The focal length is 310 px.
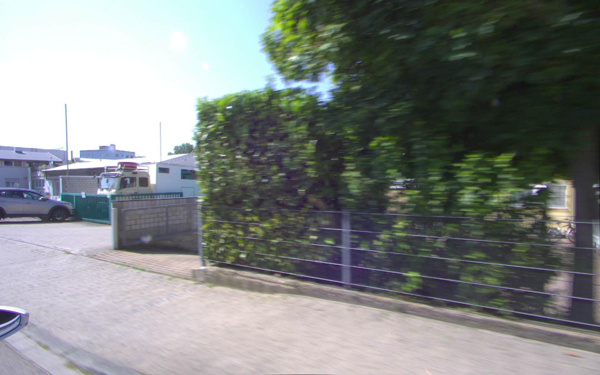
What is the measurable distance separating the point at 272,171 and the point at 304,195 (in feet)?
1.78

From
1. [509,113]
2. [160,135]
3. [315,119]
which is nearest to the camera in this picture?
[509,113]

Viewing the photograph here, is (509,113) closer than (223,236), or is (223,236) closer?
(509,113)

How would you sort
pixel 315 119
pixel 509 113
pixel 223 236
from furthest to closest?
pixel 223 236 → pixel 315 119 → pixel 509 113

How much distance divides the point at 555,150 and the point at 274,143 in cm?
298

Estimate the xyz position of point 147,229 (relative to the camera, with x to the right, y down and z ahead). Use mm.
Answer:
(-4211, 967, 8470)

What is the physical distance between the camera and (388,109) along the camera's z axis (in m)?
3.29

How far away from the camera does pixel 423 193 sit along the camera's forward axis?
10.5 feet

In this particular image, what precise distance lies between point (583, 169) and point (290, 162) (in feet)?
9.98

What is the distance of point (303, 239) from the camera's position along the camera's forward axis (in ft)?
13.2

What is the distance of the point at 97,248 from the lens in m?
8.19

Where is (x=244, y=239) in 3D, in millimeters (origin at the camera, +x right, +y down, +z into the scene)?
(-795, 642, 4393)

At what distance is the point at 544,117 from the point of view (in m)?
2.93

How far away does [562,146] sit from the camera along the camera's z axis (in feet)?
9.61

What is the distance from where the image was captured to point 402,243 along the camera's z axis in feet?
10.7

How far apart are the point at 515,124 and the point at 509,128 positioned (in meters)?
0.06

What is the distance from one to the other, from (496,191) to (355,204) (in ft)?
5.05

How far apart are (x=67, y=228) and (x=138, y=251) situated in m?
7.89

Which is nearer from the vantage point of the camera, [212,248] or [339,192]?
[339,192]

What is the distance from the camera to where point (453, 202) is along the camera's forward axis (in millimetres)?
3042

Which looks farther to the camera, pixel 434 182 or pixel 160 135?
pixel 160 135

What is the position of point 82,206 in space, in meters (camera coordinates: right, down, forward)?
(-12.44, 0.73, 17.50)

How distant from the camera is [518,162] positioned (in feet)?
10.6
